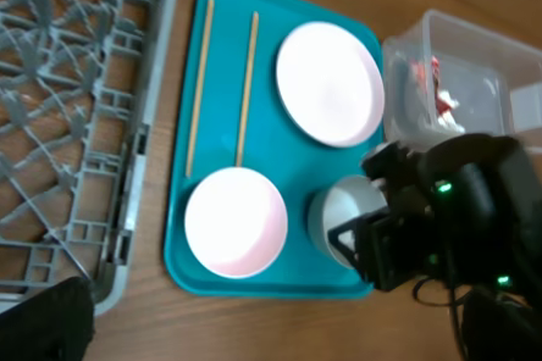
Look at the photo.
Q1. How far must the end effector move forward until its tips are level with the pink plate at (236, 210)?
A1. Approx. 32 centimeters.

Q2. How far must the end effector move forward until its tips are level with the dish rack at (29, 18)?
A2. Approx. 36 centimeters.

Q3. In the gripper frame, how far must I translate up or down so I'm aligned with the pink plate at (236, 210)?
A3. 19 centimeters down.

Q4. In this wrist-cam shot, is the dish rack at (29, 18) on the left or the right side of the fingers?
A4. Left.

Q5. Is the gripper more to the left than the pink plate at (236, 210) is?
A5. No.

